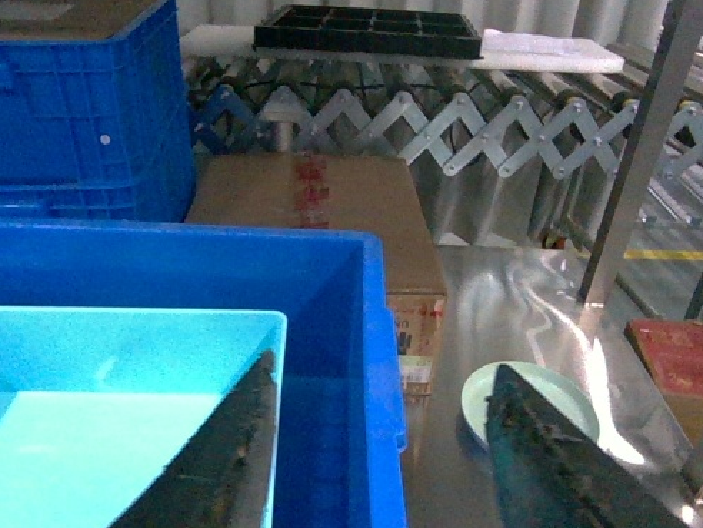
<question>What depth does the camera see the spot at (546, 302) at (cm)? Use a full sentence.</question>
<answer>Seen from the camera, the spot at (546, 302) lies at a depth of 105.7 cm.</answer>
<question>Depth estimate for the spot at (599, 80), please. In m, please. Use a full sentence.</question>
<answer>From the lens, the spot at (599, 80) is about 1.275 m away.</answer>
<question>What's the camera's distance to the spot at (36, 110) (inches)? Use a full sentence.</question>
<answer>The spot at (36, 110) lies at roughly 23.9 in from the camera.</answer>
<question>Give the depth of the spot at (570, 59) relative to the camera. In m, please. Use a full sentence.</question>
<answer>The distance between the lens and the spot at (570, 59) is 1.296 m.</answer>
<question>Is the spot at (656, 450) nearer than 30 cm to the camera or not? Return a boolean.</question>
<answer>false</answer>
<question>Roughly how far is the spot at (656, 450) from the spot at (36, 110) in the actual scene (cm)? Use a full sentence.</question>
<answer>The spot at (656, 450) and the spot at (36, 110) are 89.1 cm apart.</answer>
